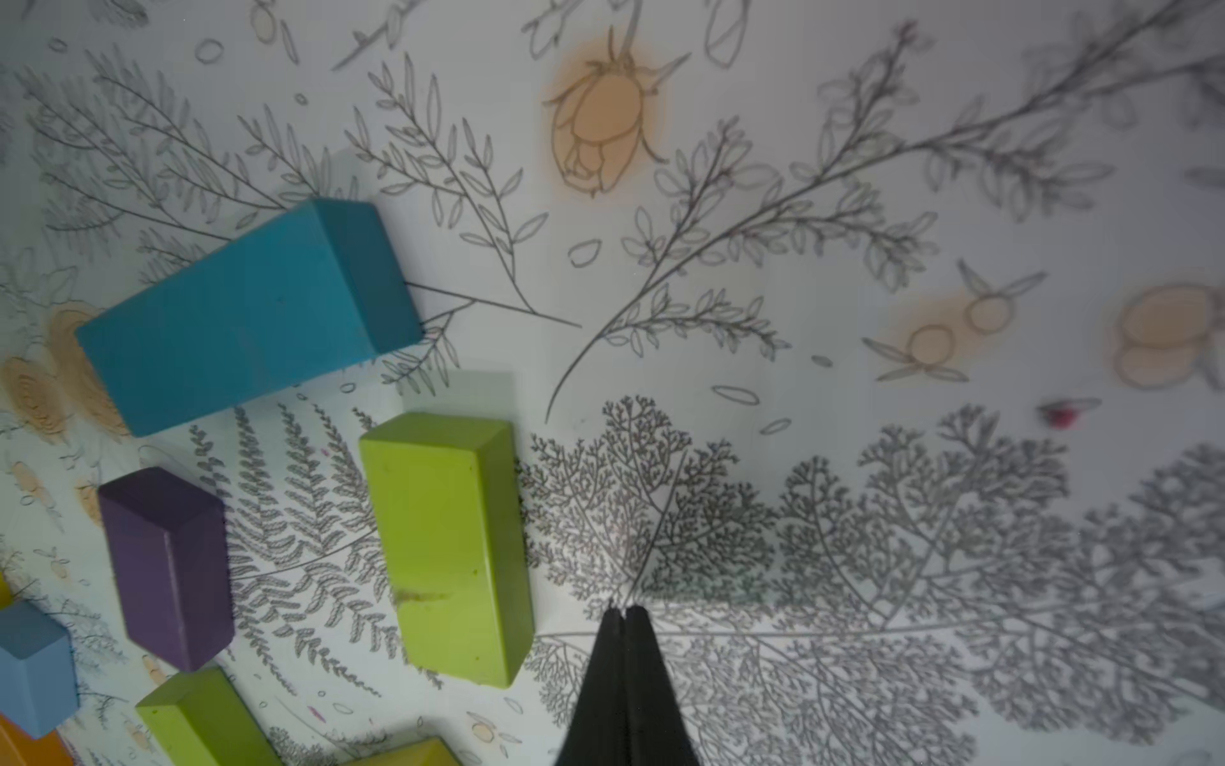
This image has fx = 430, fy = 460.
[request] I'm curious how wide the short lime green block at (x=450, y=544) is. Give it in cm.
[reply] 3.2 centimeters.
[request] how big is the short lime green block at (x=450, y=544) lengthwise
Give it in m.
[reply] 0.062 meters.
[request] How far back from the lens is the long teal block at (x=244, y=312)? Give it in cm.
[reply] 9.1 centimeters.
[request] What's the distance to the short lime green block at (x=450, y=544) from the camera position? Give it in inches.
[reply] 3.7 inches.
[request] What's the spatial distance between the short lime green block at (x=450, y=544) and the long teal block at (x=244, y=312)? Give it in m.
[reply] 0.064 meters.
